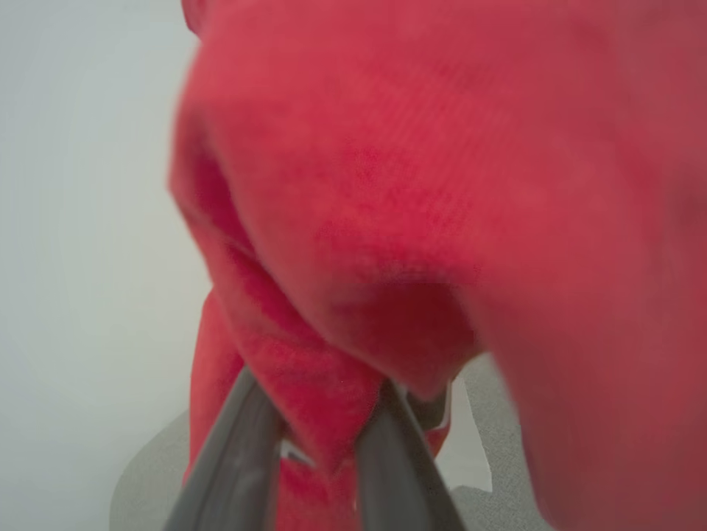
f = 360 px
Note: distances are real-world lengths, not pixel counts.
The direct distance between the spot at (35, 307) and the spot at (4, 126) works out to 21.5 cm.
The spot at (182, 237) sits 51.8 cm from the camera.
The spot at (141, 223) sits 48.6 cm from the camera.
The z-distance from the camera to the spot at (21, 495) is 41.4 cm.
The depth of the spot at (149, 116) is 47.3 cm.
